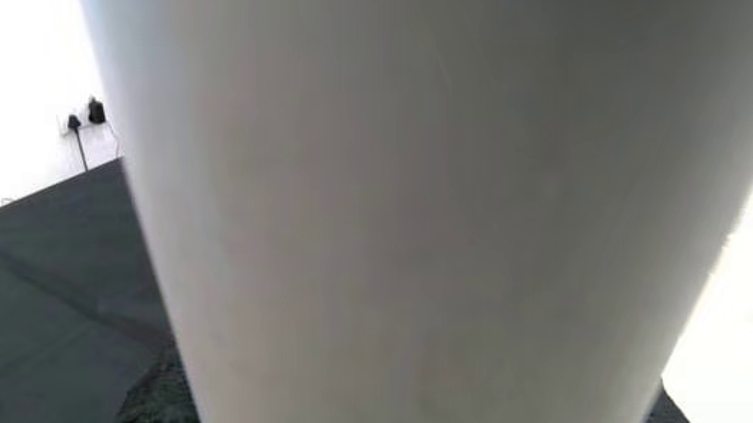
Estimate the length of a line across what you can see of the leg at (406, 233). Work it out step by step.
Real size ≈ 5.6 cm
Edges: (144, 233), (729, 233)
Apparent size = 729 - 144 = 585 px
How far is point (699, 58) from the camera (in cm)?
4.1
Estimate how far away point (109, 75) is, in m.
0.050
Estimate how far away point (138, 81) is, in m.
0.047
